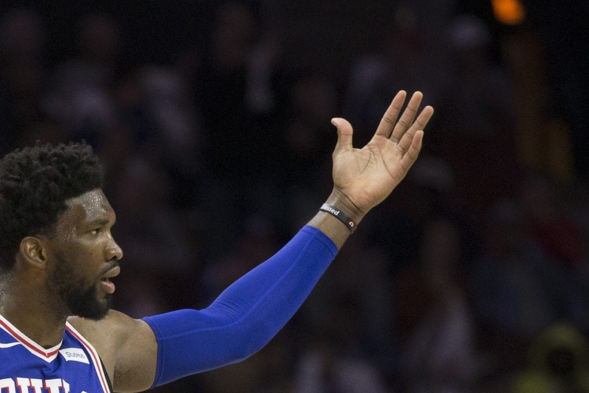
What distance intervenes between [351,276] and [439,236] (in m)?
0.70

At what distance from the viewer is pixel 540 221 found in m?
21.5

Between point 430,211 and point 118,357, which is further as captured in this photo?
point 430,211

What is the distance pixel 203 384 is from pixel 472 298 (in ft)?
9.17

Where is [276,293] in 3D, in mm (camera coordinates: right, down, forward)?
(-53, 286, 8265)

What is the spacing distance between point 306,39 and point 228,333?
17899 mm

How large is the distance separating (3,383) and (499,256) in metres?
13.7

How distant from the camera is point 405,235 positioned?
20.3 meters

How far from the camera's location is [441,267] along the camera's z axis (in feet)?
64.3

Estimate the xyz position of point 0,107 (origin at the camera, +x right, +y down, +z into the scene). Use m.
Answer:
(-2.11, -0.63, 20.02)

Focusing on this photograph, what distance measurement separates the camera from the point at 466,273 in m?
20.5

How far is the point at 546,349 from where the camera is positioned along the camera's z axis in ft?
62.8

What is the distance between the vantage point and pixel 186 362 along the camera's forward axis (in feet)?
26.2

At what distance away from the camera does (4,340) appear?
7.05 metres

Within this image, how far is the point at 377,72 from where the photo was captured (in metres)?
21.8

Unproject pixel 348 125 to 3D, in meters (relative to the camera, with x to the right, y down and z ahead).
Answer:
(0.17, -0.22, 8.59)

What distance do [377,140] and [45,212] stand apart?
1865 millimetres

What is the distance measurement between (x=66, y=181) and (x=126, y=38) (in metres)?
15.5

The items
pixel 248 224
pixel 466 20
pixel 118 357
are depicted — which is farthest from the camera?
pixel 466 20

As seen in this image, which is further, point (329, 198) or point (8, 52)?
point (8, 52)

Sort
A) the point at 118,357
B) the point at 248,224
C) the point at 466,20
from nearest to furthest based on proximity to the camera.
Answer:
the point at 118,357 → the point at 248,224 → the point at 466,20

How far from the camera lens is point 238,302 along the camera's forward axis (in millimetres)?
8224

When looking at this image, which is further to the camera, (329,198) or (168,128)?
(168,128)
